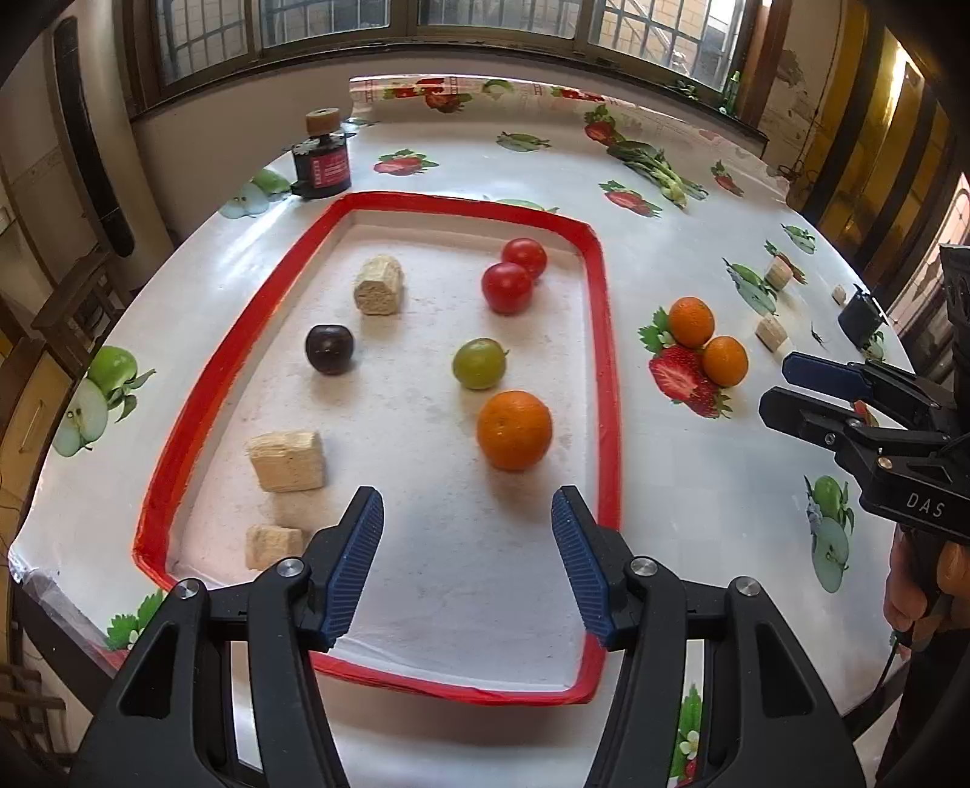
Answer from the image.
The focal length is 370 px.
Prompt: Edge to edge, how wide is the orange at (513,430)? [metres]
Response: It's about 0.033 m across.

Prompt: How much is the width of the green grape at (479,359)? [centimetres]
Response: Around 2.7 cm across.

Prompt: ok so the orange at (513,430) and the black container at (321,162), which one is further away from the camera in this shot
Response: Probably the black container.

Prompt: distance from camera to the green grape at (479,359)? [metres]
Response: About 0.183 m.

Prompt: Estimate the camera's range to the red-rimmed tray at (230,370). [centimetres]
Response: 17.7 cm from the camera.

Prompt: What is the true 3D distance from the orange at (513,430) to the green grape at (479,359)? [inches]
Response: I'd say 1.8 in.

